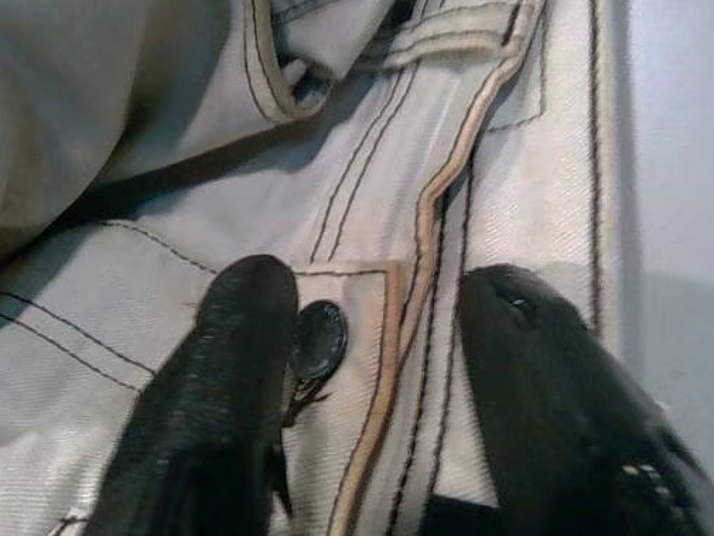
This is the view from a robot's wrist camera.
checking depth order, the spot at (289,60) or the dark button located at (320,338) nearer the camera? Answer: the dark button located at (320,338)
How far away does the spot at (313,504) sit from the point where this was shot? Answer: 9.7 centimeters
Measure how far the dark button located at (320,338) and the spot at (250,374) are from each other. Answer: 4.0 centimeters
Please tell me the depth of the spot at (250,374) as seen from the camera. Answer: 7.1 centimeters
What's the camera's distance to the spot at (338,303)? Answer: 11.6 centimeters
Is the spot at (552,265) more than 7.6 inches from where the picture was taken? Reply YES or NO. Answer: NO
